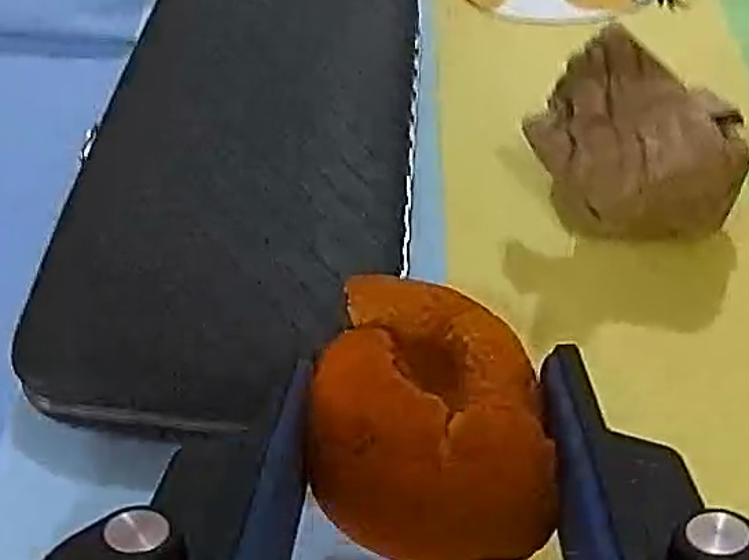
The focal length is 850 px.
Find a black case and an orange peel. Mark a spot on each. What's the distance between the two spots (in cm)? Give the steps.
Black case: at (232, 201), depth ≈ 18.9 cm
Orange peel: at (432, 441), depth ≈ 9.8 cm
Offset in the image plane ≈ 5.1 cm
Depth offset = 18.9 − 9.8 = 9.1 cm
Distance = √(offset in the image plane² + depth offset²) = √(5.1² + 9.1²) = 10.4 cm
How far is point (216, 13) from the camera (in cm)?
23.8
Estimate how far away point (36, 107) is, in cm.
23.4
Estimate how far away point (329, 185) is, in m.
0.193
